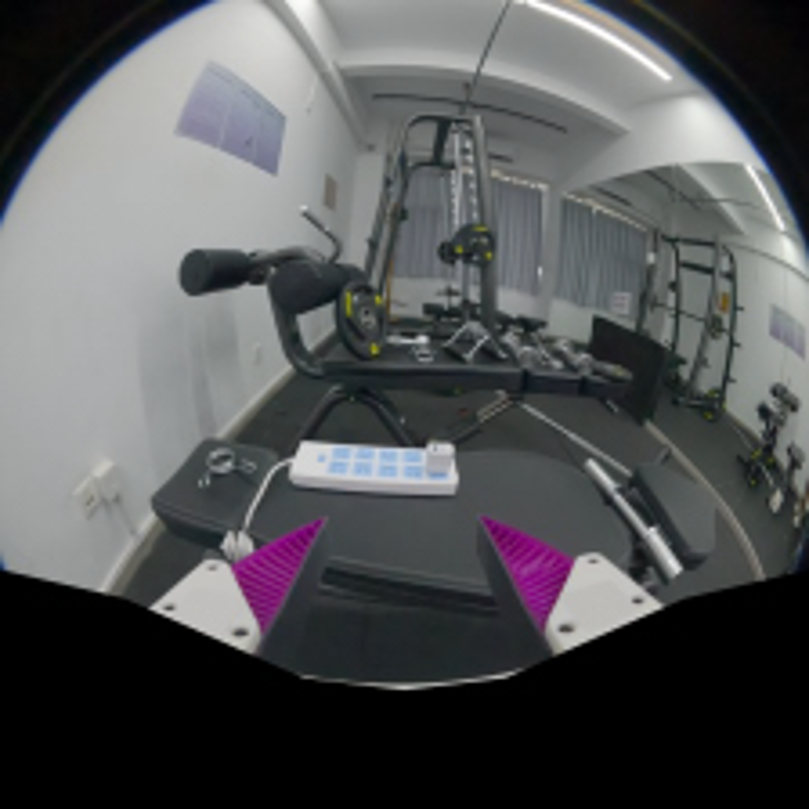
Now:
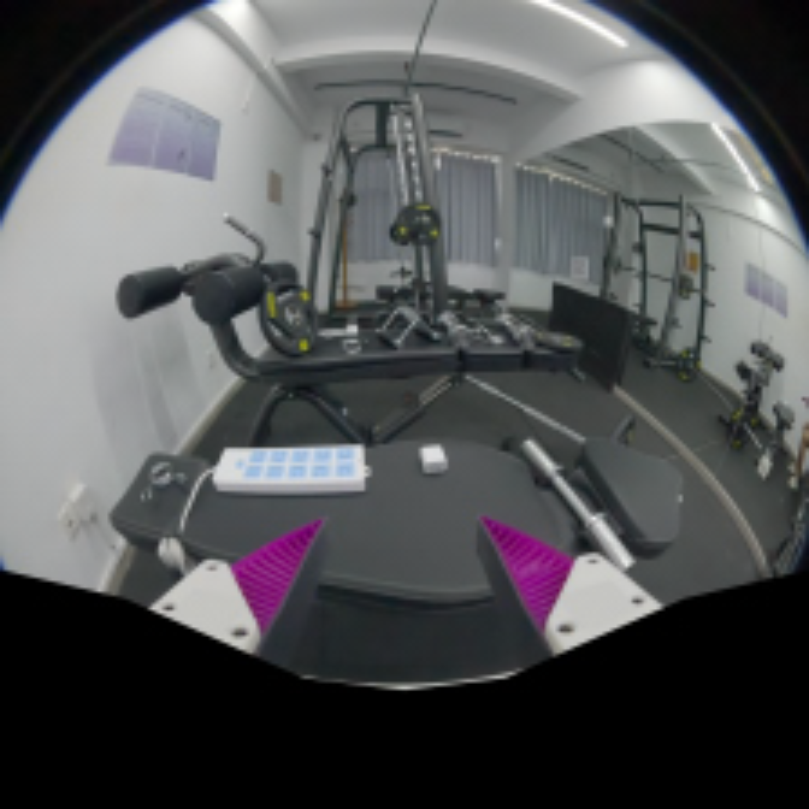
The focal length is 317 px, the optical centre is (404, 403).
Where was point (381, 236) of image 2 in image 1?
[428, 254]
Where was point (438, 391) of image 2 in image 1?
[497, 410]
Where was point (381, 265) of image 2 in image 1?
[425, 283]
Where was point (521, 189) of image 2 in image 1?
[566, 219]
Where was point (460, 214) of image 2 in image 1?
[506, 240]
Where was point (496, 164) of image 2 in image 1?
[543, 192]
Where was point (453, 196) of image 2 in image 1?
[500, 221]
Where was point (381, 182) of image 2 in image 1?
[431, 200]
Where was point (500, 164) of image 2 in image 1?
[547, 192]
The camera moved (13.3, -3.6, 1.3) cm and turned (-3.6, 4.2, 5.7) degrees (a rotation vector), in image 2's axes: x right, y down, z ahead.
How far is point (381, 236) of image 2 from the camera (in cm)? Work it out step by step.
Match in image 1: (428, 254)
Lens distortion: too large to triangulate
Depth by eye ≈ 403.0 cm
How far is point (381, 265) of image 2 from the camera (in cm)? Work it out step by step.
Match in image 1: (425, 283)
Lens distortion: too large to triangulate
Depth by eye ≈ 422.8 cm
